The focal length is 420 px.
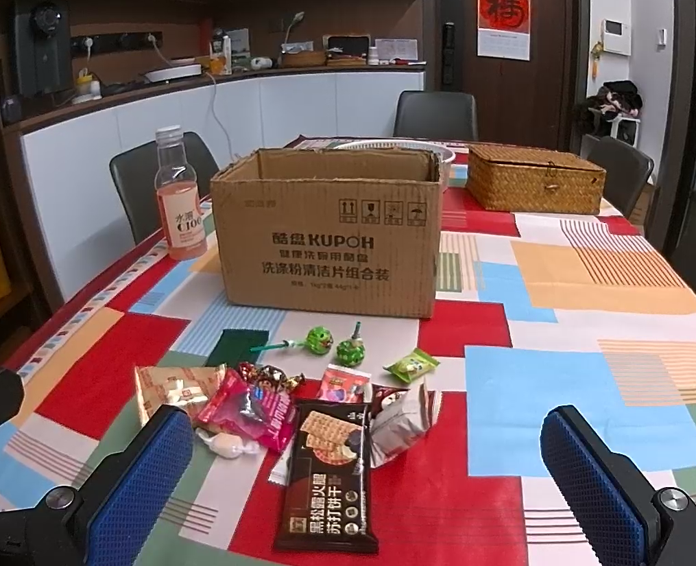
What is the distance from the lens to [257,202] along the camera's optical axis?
1.333 feet

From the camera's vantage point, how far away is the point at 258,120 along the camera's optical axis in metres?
2.176

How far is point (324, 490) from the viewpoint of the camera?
251 millimetres

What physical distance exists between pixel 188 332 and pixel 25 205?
87.7 centimetres

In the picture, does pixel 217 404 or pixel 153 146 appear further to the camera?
pixel 153 146

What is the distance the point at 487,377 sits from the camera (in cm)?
36.3

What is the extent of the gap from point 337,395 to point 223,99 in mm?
1831

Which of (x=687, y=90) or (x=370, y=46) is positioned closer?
(x=687, y=90)

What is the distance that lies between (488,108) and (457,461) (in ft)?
8.497

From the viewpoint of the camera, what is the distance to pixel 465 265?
1.817 ft

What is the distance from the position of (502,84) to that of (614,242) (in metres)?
2.141

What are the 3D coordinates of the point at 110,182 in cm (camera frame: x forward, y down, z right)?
(115.9, -31.3, -75.5)

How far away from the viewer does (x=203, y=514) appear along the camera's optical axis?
9.86 inches

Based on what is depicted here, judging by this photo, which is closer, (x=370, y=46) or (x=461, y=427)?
(x=461, y=427)

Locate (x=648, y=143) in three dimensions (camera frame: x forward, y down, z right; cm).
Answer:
(176.4, -75.4, 160.6)

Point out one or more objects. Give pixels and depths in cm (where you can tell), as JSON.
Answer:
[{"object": "red hanging", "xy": [504, 9], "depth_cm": 206.9}, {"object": "overlapping snacks", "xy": [293, 414]}]

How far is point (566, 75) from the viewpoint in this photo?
85.12 inches

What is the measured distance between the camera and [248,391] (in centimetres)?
32.3
